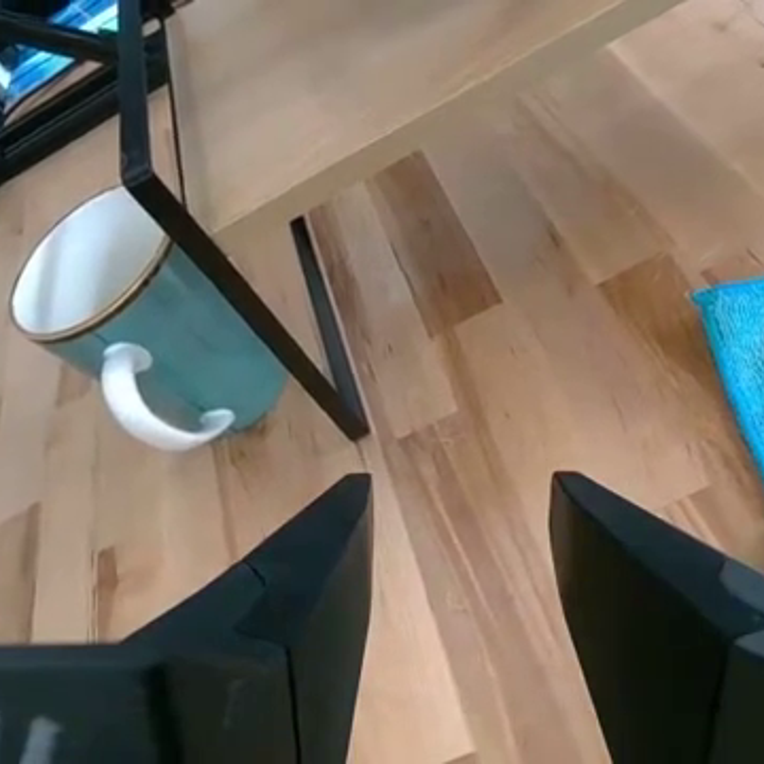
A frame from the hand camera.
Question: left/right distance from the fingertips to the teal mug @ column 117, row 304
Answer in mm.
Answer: Probably 135 mm to the left.

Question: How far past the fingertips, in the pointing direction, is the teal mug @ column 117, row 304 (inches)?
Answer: Around 7.6 in to go.

